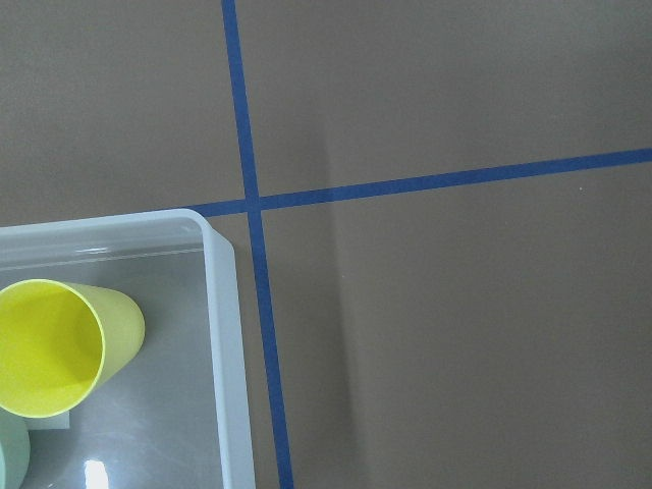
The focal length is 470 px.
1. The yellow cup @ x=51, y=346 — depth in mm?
323
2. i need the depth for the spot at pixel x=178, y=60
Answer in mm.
351
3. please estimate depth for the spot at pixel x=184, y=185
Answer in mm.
348
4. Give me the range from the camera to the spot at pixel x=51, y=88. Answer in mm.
351
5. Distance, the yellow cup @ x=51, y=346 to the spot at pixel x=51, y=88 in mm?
189
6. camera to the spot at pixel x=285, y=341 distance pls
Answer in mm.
344
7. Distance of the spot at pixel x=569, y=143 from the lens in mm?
348
